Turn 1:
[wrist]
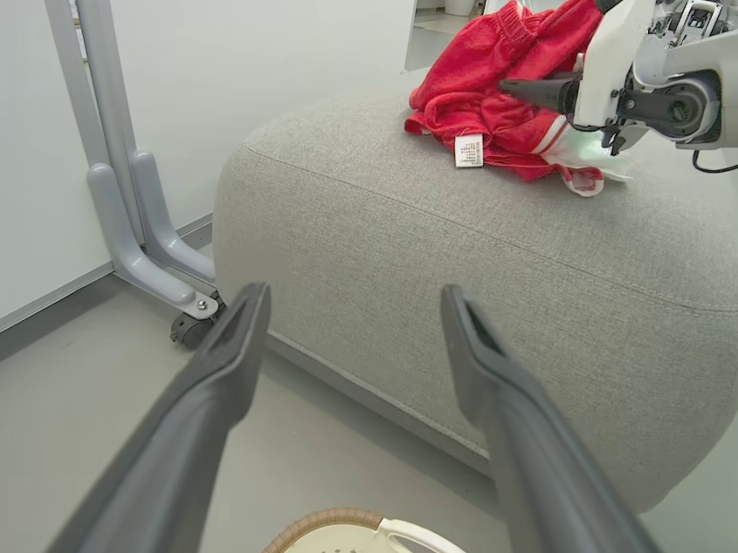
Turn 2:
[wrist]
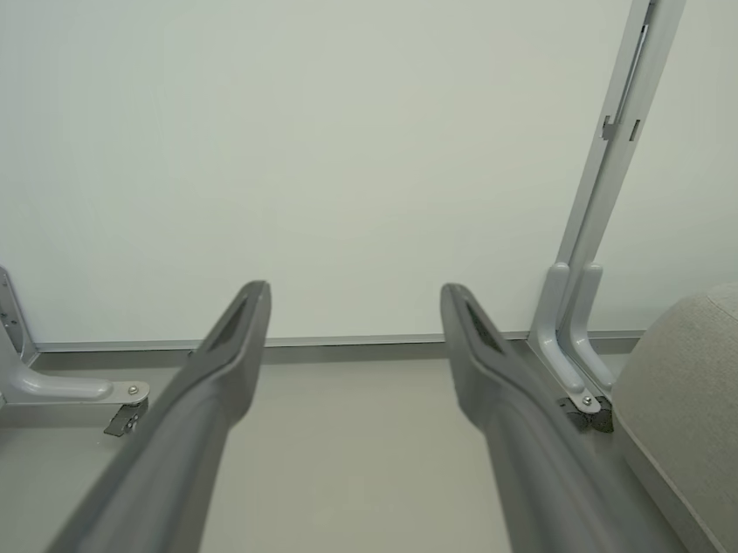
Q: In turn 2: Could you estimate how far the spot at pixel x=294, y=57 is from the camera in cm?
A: 61.5 cm
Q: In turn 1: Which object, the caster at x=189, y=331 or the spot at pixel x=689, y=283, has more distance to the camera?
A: The caster at x=189, y=331
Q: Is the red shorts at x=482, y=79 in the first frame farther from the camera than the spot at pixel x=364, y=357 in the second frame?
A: Nope
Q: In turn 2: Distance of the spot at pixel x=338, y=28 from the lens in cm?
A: 60.9 cm
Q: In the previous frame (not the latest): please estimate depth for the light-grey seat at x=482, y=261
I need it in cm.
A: 39.0 cm
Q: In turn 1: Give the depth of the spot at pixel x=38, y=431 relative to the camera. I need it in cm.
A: 52.8 cm
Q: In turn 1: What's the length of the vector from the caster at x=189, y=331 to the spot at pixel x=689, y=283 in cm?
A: 63.6 cm
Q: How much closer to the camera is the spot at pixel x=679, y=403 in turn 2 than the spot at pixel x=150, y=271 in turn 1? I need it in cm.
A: 14.5 cm
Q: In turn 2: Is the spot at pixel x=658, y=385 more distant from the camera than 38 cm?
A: Yep
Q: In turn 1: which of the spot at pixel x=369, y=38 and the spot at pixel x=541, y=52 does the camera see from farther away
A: The spot at pixel x=369, y=38
